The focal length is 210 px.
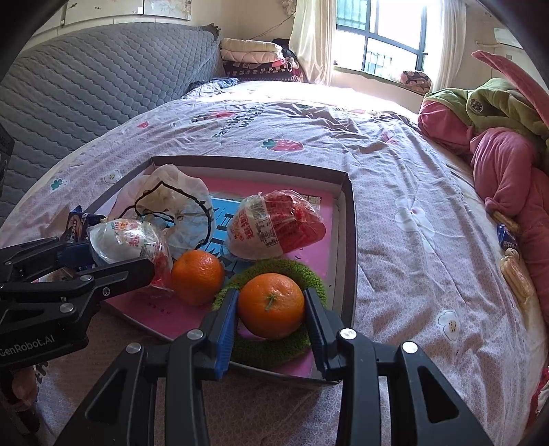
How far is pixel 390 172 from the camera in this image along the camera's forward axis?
308 mm

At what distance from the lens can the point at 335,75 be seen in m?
1.887

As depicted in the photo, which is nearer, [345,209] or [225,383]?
[225,383]

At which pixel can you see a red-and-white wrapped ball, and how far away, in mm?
[274, 230], 144 mm

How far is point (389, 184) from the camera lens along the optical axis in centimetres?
27.9

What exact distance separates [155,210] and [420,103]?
3093mm

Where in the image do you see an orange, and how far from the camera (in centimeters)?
(270, 304), 10.2 centimeters

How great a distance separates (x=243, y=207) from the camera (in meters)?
0.157

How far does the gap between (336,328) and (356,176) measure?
0.268m

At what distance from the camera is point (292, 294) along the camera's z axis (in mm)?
107

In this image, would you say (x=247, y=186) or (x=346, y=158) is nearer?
(x=247, y=186)

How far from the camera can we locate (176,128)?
0.431 meters

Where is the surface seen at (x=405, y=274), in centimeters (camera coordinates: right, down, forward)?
(12.5, 3.2, 16.9)

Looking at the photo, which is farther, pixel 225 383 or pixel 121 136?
pixel 121 136

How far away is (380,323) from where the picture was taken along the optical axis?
139mm

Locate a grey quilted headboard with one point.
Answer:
[85,79]

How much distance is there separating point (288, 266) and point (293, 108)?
57.1cm

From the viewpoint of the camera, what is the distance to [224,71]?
1347 millimetres

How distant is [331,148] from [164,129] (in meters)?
0.406

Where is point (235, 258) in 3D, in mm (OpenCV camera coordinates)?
(-31, 16, 177)

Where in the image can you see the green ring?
(274,352)
